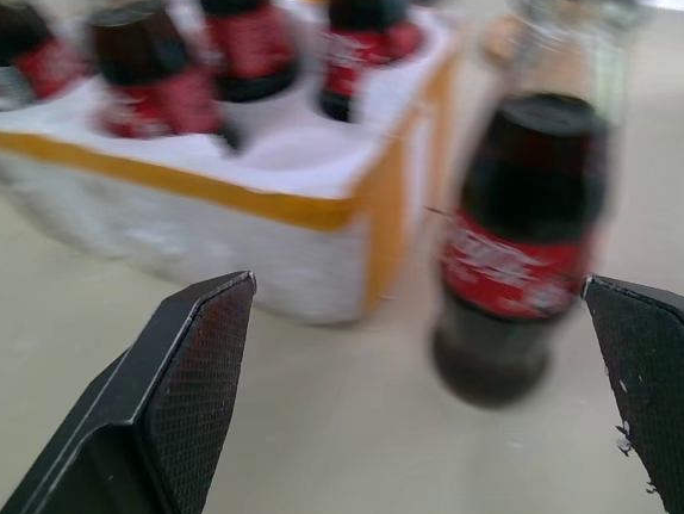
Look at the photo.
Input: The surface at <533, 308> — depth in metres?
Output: 0.165
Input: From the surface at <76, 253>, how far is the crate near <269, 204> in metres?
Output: 0.187
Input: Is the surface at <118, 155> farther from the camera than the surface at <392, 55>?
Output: no
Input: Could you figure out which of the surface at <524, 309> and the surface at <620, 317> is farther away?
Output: surface at <524, 309>
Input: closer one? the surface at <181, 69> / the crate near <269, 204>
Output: crate near <269, 204>
